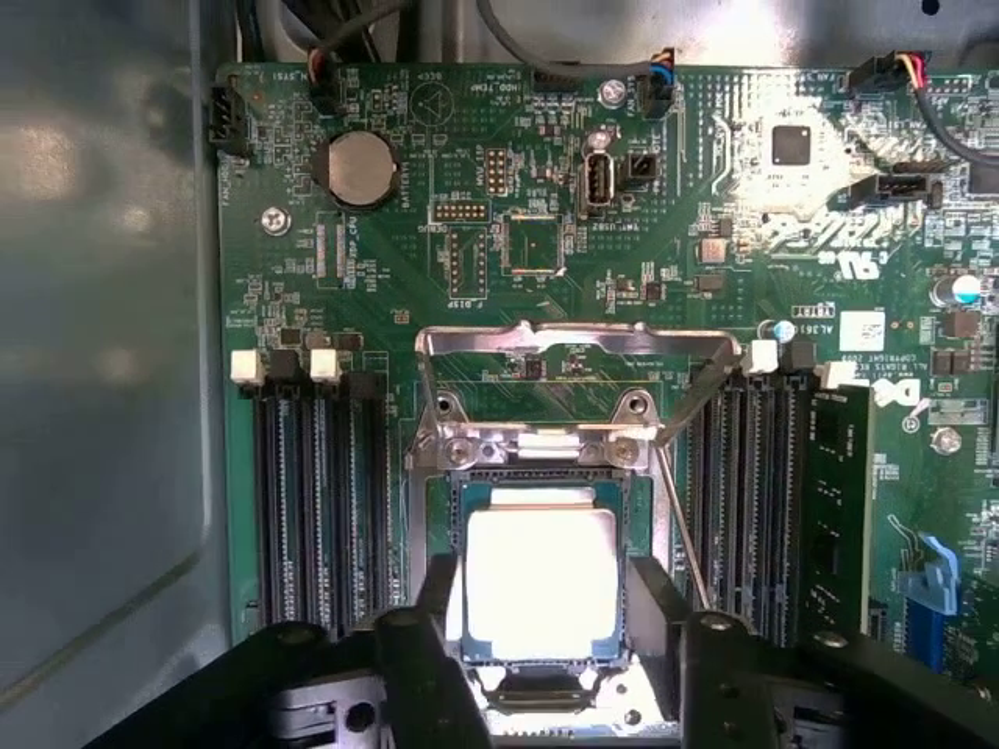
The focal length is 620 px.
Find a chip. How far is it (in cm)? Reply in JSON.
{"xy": [792, 139], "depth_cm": 17.5}
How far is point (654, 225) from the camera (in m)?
0.176
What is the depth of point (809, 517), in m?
0.174
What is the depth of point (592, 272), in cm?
17.7
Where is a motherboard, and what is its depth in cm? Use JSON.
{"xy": [494, 248], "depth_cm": 17.6}
